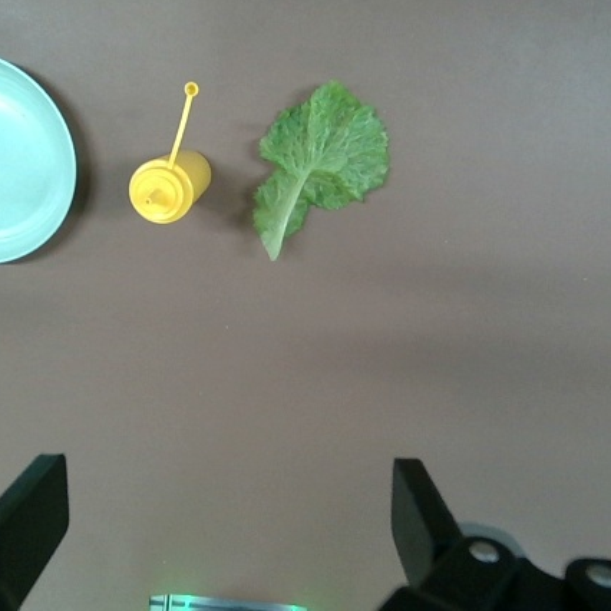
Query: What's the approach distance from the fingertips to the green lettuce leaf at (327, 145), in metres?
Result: I'd say 0.377m.
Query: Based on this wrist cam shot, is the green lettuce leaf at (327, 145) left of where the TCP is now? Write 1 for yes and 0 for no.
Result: 0
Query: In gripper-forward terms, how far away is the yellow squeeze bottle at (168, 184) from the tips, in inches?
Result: 9.8in in the pointing direction.
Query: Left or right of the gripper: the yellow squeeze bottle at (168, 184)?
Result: Pretty sure it's left.
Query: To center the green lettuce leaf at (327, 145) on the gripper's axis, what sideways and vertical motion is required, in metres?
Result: The in-plane displacement from the gripper axis to the green lettuce leaf at (327, 145) amounts to 0.067m to the right and 0.134m up.
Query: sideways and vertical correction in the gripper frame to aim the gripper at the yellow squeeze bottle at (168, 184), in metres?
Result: It's 0.061m to the left and 0.093m up in the gripper's frame.
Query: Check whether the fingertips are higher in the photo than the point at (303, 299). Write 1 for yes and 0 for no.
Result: 0.
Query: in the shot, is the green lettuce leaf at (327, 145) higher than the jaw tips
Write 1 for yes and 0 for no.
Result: 1.
